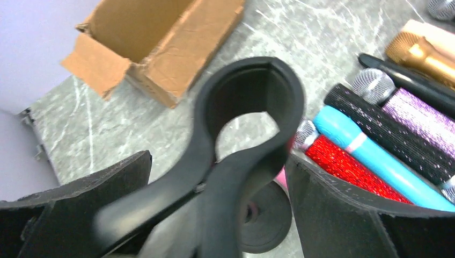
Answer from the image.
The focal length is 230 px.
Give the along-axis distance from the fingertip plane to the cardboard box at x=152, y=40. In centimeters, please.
35.6 cm.
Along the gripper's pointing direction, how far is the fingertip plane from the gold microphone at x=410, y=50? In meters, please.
0.237 m.
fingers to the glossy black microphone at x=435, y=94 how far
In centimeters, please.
36.2 cm.
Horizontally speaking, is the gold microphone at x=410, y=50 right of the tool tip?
Yes.
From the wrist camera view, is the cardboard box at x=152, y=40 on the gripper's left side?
Yes.
